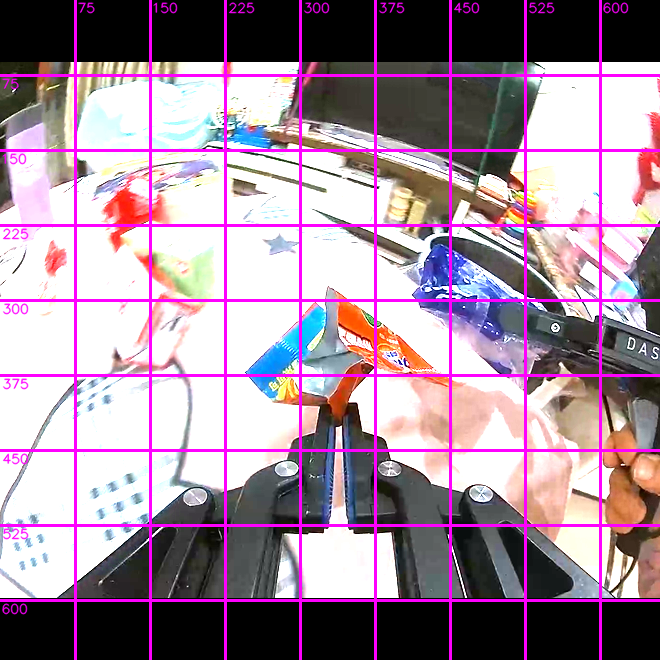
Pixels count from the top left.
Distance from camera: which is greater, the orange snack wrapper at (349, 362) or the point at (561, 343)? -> The point at (561, 343)
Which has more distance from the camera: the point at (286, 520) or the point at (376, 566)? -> The point at (376, 566)
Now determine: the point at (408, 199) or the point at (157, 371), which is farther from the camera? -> The point at (408, 199)
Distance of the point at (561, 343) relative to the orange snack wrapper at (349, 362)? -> Approx. 0.123 m
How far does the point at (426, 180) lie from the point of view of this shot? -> Approx. 1.142 m
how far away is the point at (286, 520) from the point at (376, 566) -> Approx. 0.088 m
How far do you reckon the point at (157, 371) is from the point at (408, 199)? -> Approx. 1.350 m
